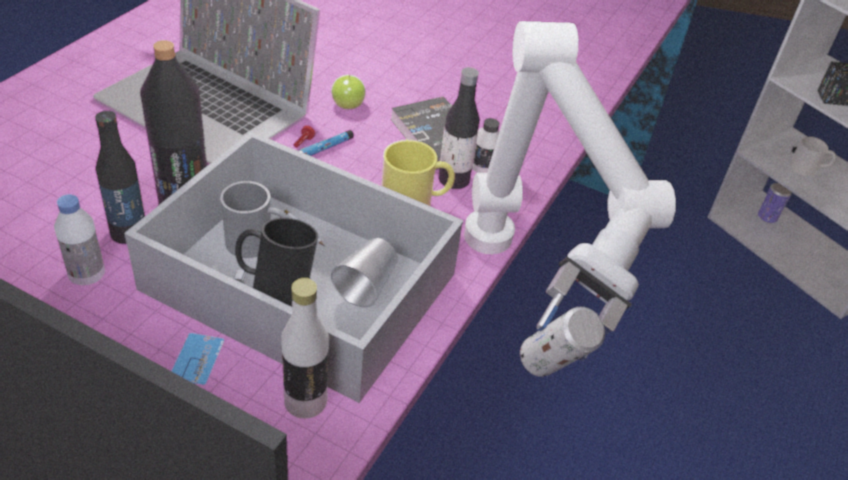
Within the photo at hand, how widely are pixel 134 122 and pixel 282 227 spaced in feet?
1.756

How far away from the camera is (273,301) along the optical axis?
1149 mm

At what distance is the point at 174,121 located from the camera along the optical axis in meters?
1.278

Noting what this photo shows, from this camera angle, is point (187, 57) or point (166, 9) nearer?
point (187, 57)

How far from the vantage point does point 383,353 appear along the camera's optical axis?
119.5cm

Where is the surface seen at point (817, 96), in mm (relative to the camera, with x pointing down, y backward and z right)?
(-395, -2328, 1084)

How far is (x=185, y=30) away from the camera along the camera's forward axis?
1.744 metres

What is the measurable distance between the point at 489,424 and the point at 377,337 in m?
1.026

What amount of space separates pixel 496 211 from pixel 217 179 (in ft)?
1.492

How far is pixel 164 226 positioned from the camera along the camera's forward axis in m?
1.282

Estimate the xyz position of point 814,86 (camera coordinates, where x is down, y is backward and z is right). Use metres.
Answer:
(-0.430, -2.366, 1.093)

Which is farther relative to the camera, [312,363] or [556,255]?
[556,255]

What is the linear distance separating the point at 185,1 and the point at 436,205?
0.687 m

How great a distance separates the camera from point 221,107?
1.642 meters

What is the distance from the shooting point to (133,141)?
1562 mm

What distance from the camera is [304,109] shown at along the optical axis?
5.416 feet

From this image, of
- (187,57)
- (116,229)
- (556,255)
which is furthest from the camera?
(556,255)
